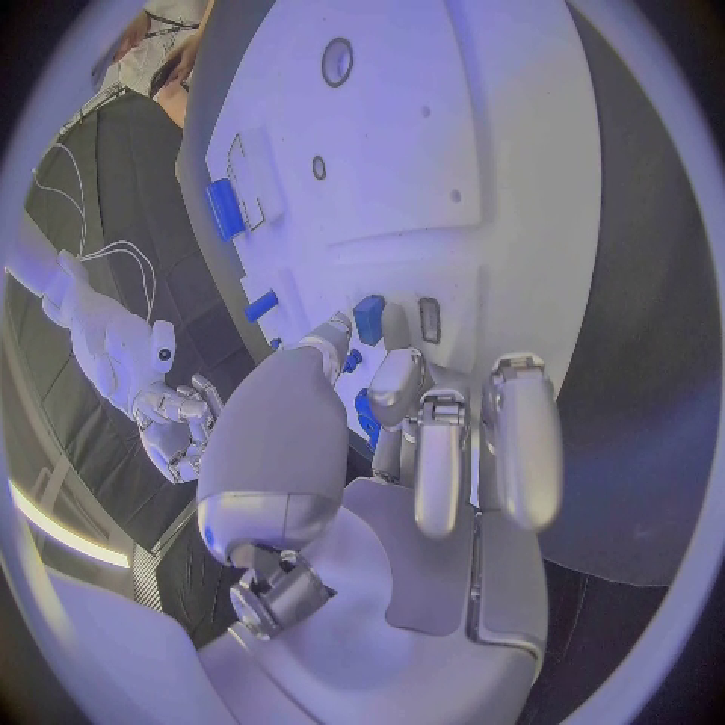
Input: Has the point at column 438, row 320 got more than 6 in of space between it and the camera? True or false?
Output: false
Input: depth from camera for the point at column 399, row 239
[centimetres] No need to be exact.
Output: around 10 cm
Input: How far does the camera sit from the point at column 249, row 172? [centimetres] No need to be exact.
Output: around 13 cm
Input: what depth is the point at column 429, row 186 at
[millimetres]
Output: around 73 mm
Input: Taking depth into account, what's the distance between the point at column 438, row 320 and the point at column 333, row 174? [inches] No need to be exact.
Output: around 4 in
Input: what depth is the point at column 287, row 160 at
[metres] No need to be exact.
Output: around 0.12 m
